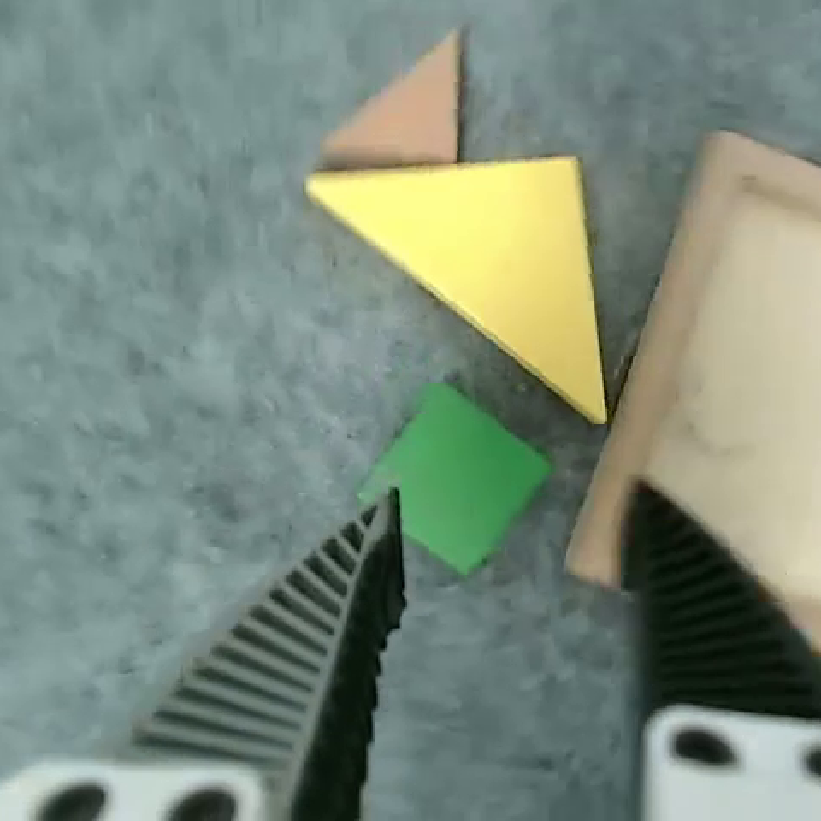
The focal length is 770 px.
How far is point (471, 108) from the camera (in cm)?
19.0
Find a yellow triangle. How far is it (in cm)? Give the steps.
Location: (490, 235)
Edge pixels: (451, 306), (570, 158)
Span in pixels = √((570 - 451)² + (306 - 158)²) = 190 px
Real span ≈ 4.6 cm
Depth = focal length × real span / span in pixels = 770 × 4.6 / 190 = 18.6 cm
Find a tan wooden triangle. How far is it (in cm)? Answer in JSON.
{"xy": [406, 127], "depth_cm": 18.9}
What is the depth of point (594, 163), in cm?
19.1
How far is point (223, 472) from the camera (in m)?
0.191
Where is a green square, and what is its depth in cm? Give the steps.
Location: (467, 474)
Edge pixels: (411, 537), (495, 419)
Span in pixels = √((495 - 411)² + (537 - 419)²) = 145 px
Real span ≈ 3.5 cm
Depth = focal length × real span / span in pixels = 770 × 3.5 / 145 = 18.6 cm
